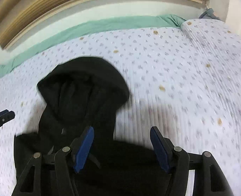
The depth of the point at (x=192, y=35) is 31 cm.
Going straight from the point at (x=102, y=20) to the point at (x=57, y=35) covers 28 cm.
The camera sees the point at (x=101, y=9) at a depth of 39 cm.
